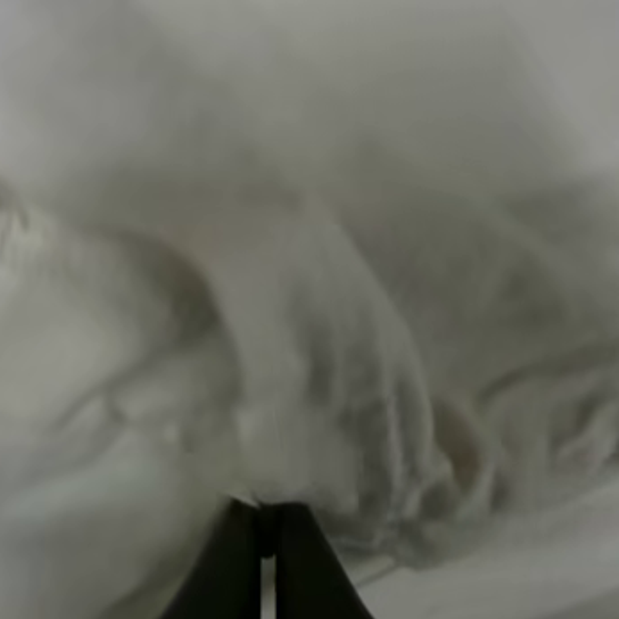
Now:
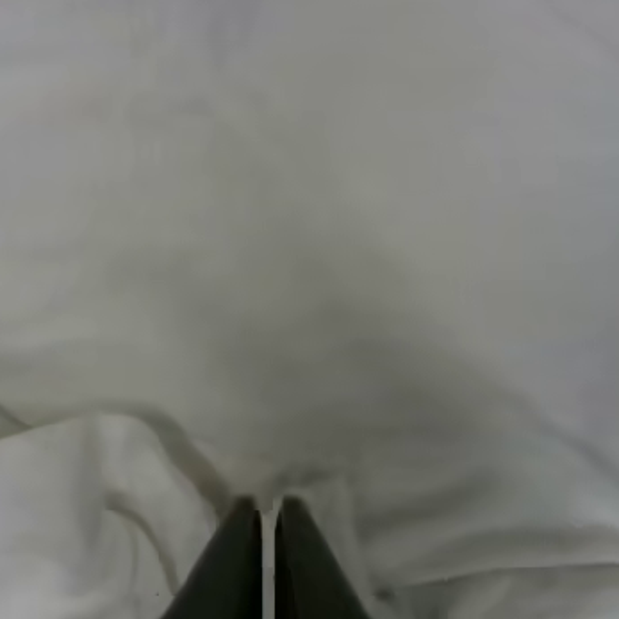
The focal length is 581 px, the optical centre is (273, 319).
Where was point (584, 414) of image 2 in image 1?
out of view
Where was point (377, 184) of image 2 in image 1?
out of view
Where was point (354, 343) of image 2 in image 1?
out of view
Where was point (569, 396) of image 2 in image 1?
out of view
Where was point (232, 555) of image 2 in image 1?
on the gripper
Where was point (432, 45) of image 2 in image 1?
out of view
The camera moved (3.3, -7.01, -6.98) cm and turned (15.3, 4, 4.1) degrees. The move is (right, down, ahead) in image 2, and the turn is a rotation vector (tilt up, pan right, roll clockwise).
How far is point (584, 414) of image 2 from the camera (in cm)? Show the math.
Same point in image 1: out of view, so can't triangulate
Depth by eye ≈ 23.2 cm
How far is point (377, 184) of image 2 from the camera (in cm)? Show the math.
Same point in image 1: out of view, so can't triangulate
Depth by eye ≈ 19.6 cm
